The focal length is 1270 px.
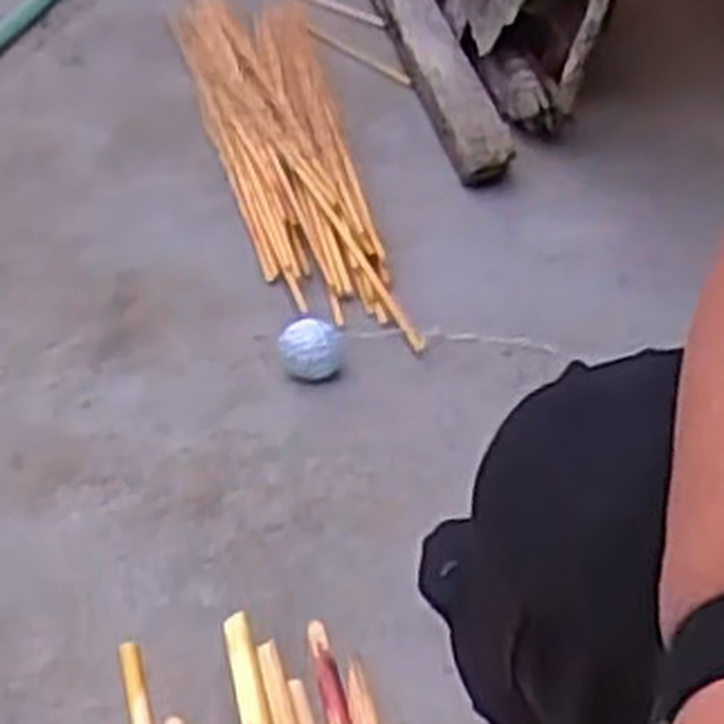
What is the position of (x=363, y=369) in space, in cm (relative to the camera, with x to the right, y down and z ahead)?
(0.0, 0.6, 104.5)

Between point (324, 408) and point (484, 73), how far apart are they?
0.499 meters

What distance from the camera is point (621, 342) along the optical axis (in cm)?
109.7

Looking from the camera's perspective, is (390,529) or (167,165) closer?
(390,529)

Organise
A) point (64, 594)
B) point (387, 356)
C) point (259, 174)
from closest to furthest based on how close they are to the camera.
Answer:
point (64, 594)
point (387, 356)
point (259, 174)

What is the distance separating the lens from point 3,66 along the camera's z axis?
1.356m

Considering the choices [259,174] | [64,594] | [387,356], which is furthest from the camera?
[259,174]

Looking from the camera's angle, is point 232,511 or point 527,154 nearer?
point 232,511

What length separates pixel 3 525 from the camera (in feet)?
3.121

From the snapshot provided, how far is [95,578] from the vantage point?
35.94 inches

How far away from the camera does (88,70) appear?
1377 millimetres

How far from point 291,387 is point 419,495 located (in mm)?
151

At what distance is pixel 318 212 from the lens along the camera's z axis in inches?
46.05

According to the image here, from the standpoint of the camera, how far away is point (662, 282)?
1.140 m

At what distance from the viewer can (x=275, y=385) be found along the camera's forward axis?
3.395ft

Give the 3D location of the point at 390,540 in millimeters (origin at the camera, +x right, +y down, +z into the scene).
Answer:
(20, 128, 916)

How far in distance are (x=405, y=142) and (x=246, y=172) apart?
17.1cm

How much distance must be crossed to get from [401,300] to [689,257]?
27.0 centimetres

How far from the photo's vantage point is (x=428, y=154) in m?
1.265

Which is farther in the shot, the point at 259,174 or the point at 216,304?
the point at 259,174

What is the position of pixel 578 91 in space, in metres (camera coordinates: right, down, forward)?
(0.204, -0.256, 1.203)

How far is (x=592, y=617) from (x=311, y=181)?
88.8 centimetres

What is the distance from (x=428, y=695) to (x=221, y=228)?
513 mm
